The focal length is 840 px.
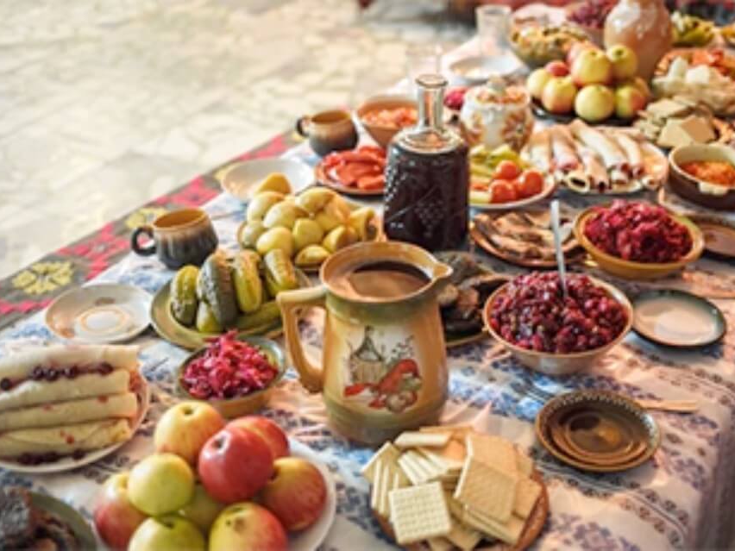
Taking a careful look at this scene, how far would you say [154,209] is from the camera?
9.90 feet

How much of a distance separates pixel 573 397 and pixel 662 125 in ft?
3.11

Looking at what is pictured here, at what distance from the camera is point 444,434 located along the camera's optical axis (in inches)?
36.6

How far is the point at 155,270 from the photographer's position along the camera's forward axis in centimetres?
139

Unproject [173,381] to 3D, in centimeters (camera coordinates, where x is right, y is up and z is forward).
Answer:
(-26, -14, 113)

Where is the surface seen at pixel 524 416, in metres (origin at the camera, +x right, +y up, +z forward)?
(0.20, -0.18, 1.06)

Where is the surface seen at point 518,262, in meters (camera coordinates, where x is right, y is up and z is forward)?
(0.24, 0.02, 1.35)

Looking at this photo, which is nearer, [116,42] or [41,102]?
[41,102]

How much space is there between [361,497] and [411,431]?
0.10 meters

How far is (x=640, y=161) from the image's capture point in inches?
63.4

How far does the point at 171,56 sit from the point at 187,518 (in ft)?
13.6

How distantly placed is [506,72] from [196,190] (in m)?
1.43

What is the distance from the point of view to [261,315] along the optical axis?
1.21m

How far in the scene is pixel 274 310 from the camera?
1212mm

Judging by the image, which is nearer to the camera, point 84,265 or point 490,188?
point 490,188

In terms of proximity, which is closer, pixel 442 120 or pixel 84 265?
pixel 442 120

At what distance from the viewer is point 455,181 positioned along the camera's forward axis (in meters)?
1.31

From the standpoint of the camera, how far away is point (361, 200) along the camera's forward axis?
1589mm

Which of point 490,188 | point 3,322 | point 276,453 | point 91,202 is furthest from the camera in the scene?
point 91,202

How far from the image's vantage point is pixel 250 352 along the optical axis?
110cm

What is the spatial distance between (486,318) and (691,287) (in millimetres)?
376

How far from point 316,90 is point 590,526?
3.49m

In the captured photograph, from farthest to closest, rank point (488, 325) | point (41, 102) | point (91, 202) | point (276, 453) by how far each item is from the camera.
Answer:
1. point (41, 102)
2. point (91, 202)
3. point (488, 325)
4. point (276, 453)
